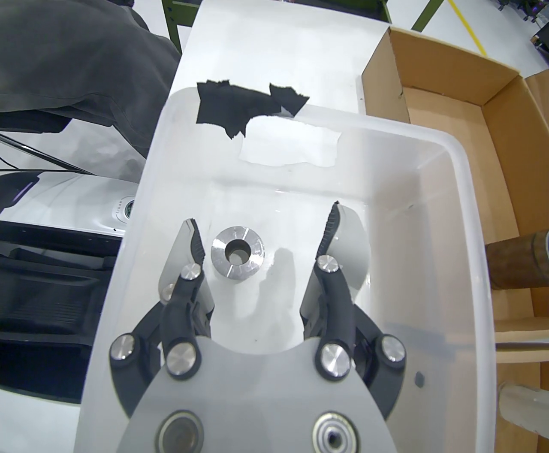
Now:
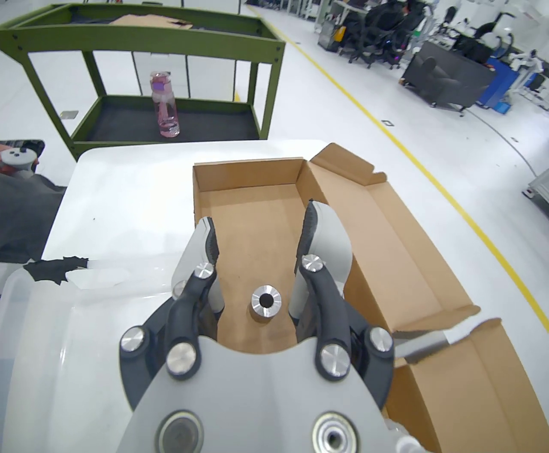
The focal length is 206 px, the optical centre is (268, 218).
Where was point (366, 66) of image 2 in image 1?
[497, 6]
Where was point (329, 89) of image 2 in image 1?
[450, 18]
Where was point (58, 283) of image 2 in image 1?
[231, 135]
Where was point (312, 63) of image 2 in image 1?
out of view
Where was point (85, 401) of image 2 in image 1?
[226, 306]
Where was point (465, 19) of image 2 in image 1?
out of view
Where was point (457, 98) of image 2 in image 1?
out of view
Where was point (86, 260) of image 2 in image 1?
[304, 101]
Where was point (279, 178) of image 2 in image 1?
[471, 91]
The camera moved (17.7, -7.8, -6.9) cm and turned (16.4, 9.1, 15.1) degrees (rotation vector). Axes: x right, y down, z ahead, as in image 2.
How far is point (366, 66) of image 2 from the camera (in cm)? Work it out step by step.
Same point in image 1: (497, 6)
Lens distortion: too large to triangulate
Estimated depth: about 340.8 cm
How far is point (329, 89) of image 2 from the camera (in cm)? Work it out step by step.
Same point in image 1: (450, 18)
Lens distortion: too large to triangulate
Estimated depth: about 242.3 cm
